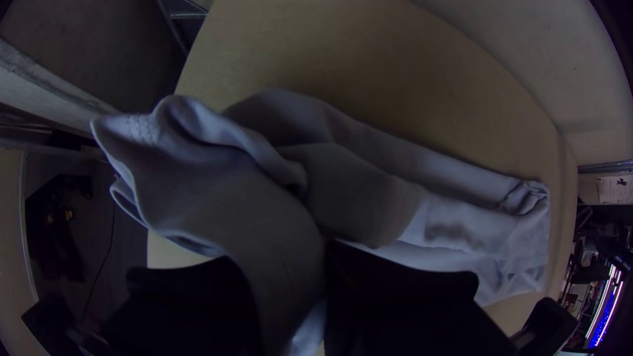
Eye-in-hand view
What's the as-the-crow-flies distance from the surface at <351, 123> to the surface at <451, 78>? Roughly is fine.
17 cm.
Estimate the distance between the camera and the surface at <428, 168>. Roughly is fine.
19 cm.
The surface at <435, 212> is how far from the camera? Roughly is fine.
18 cm.
